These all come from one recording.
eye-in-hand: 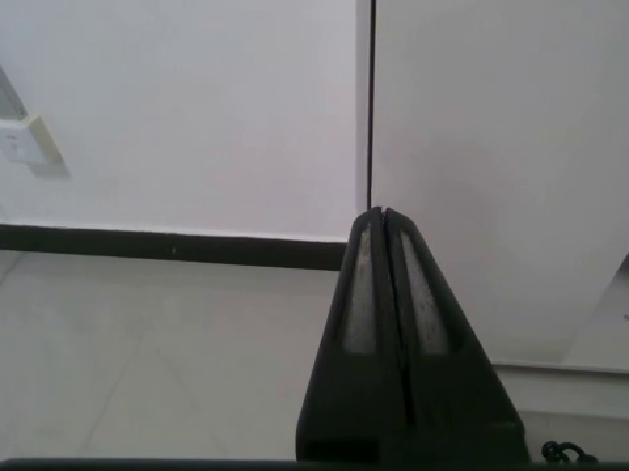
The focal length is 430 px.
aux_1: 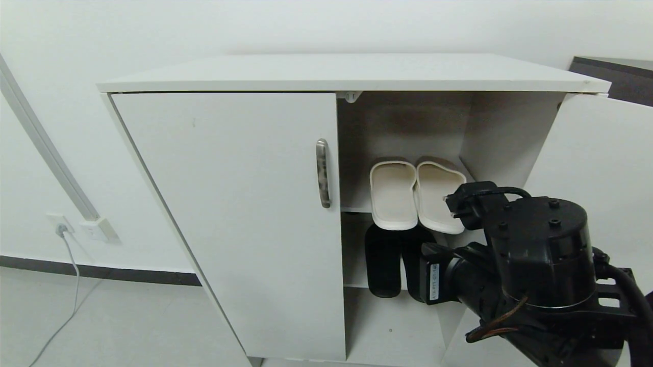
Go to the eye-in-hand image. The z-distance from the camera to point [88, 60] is 60.3 cm.
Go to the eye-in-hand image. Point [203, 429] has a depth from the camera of 60.6 cm.
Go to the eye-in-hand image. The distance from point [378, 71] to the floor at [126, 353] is 62.2 cm.
